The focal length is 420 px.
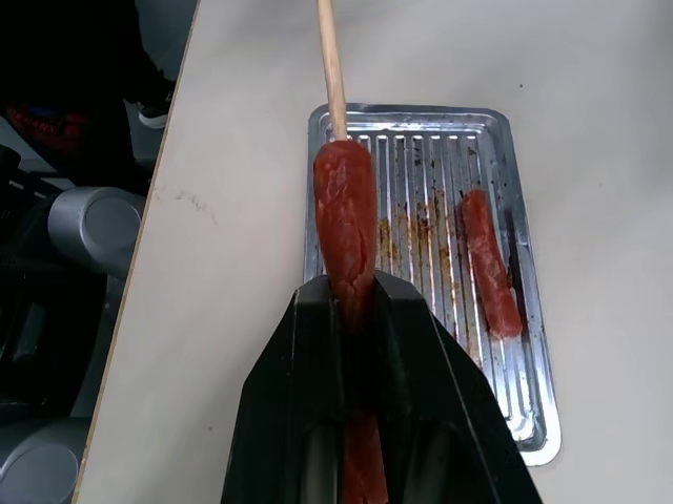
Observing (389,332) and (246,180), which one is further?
(246,180)

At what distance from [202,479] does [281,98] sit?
265 millimetres

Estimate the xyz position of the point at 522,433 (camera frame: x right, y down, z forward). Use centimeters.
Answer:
(10.7, 10.2, 23.0)

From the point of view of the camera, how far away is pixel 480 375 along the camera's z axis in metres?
0.07

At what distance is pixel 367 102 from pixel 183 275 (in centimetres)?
18.3

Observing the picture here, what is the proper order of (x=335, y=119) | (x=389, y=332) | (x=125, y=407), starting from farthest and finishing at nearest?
(x=125, y=407) > (x=335, y=119) > (x=389, y=332)

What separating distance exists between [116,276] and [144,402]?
230 mm

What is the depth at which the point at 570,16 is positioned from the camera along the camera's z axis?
0.33 metres

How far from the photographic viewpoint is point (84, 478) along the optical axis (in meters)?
0.24

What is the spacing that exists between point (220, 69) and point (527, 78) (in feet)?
0.78

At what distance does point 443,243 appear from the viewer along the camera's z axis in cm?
27.0

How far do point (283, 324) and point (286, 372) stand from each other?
1.1 cm

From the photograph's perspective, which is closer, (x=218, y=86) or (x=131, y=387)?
(x=131, y=387)

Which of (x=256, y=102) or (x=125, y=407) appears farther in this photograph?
(x=256, y=102)

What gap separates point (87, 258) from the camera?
16.36 inches

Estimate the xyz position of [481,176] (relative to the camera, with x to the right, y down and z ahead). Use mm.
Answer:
(102, -49, 281)

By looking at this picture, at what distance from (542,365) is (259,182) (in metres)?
0.22

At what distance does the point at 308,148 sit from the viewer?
0.30m

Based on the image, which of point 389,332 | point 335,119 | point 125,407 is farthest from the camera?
point 125,407

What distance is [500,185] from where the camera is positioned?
0.907 ft

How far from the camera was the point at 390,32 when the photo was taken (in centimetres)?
33.3

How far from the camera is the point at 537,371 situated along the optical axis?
0.24 metres

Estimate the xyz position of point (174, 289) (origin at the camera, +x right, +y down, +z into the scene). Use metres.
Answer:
(-0.103, 0.026, 0.276)
